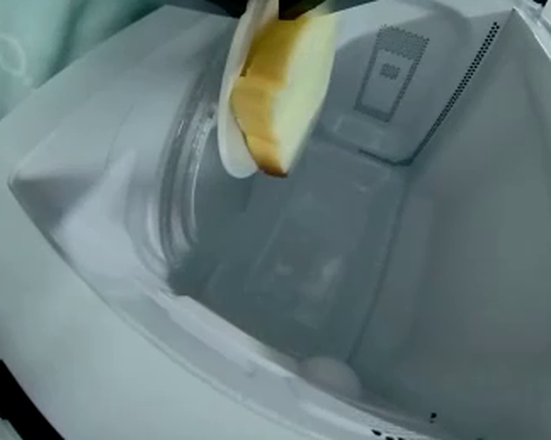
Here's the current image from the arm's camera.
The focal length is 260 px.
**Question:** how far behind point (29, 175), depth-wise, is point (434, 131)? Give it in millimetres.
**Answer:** Roughly 223 millimetres

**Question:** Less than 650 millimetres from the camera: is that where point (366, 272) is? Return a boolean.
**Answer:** True

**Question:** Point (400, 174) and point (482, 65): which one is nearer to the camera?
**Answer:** Point (482, 65)

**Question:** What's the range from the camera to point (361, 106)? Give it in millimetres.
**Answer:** Roughly 325 millimetres

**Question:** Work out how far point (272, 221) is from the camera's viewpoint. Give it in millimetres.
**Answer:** Roughly 331 millimetres

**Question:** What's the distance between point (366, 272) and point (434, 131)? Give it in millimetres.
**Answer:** Roughly 190 millimetres

